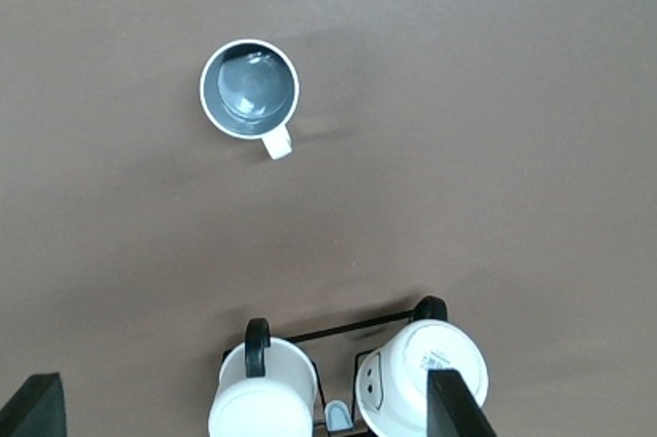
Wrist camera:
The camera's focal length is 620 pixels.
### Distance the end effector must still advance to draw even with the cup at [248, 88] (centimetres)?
43.6

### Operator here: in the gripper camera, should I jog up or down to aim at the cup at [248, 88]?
up

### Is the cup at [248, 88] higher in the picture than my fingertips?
yes

